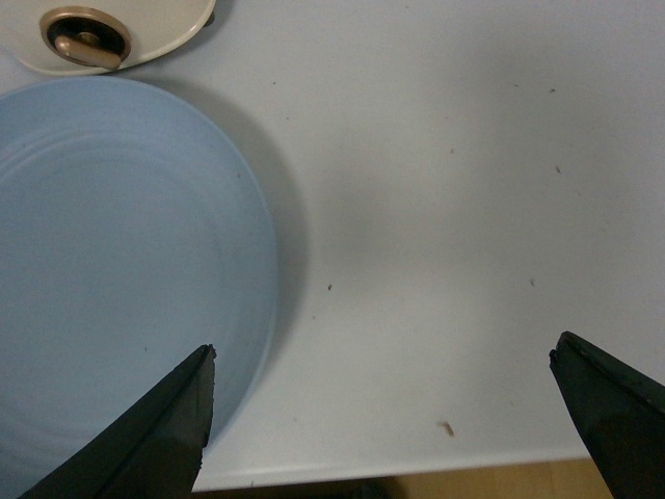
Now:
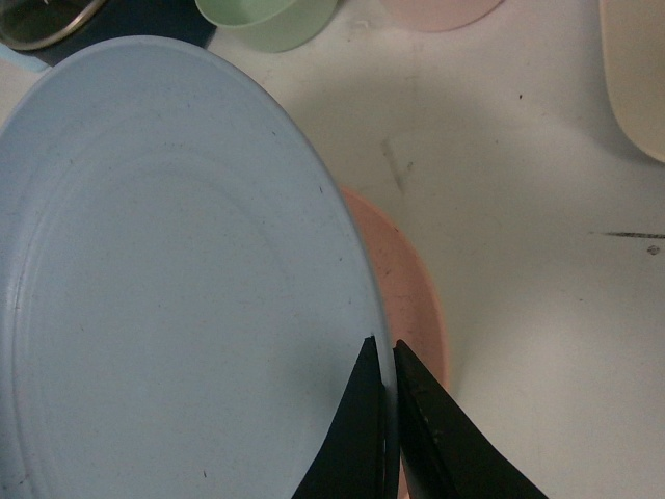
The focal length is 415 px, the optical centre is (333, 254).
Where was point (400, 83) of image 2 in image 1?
out of view
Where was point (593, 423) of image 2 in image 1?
[13, 308]
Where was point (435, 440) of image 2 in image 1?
on the gripper
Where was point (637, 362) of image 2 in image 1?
[41, 248]
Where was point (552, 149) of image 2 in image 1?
out of view
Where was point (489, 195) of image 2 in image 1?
out of view
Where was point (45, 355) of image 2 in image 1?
out of view
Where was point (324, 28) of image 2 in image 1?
out of view
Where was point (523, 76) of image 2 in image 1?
out of view
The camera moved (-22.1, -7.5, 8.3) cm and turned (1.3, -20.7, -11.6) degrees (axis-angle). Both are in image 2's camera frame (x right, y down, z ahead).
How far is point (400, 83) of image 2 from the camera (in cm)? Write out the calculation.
In image 1: out of view, so can't triangulate
Estimated depth: about 29.1 cm
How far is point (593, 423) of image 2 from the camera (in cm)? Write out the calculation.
In image 1: (13, 308)
Lens distortion: small
Without the rotation = (13, 308) rotated by (-1.3, 20.7, 11.6) degrees = (202, 267)
Disparity in x = 202 - 593 = -391 px
Pixels from centre = 202 - 333 = -131 px
Depth = (focal length * move right - pixels from centre * move ahead) / disparity = (415 * (-22.1) - (-131) * 8.3) / (-391) = (-9171.5 - (-1087.3)) / (-391) = -8084.2 / (-391) = 20.7 cm
